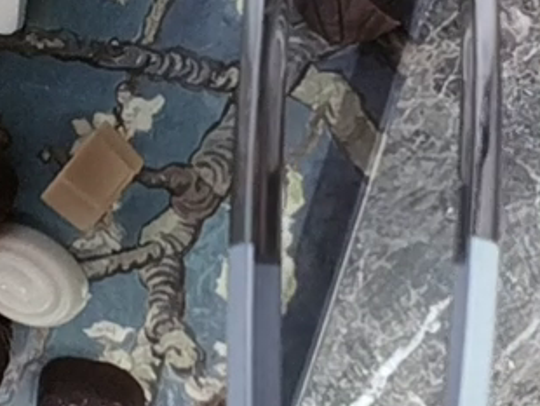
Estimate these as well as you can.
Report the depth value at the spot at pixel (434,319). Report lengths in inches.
7.5 inches
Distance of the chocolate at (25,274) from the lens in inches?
6.1 inches
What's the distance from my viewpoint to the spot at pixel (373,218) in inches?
7.2 inches
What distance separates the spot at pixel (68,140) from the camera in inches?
6.5 inches
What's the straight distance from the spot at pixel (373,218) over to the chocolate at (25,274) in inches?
4.1 inches
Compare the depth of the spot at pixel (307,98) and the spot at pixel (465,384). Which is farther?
The spot at pixel (307,98)
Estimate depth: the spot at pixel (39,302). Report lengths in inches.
6.2 inches
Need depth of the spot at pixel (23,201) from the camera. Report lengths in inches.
6.5 inches
